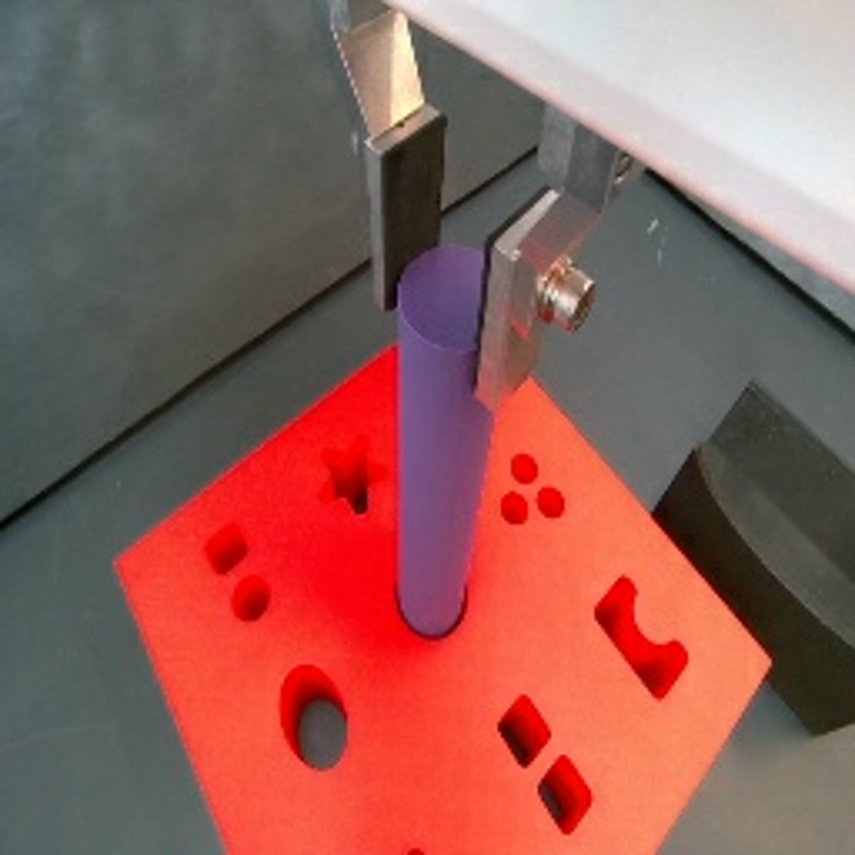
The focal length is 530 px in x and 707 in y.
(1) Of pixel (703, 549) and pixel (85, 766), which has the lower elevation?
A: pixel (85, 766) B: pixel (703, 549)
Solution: A
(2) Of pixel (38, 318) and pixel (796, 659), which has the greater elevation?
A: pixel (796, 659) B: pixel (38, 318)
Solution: B
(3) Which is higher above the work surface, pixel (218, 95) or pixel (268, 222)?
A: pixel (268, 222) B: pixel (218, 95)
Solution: B
